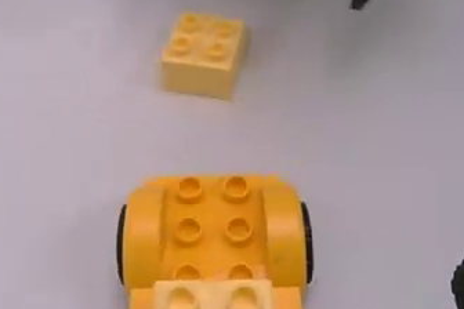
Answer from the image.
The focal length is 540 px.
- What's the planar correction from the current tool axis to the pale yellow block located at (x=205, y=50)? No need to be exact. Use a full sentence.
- The alignment correction needed for the pale yellow block located at (x=205, y=50) in the gripper's frame is 1 centimeter right and 2 centimeters down.
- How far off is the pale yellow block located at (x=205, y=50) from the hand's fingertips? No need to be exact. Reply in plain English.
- Straight-line range from the fingertips to the pale yellow block located at (x=205, y=50): 15 centimeters.
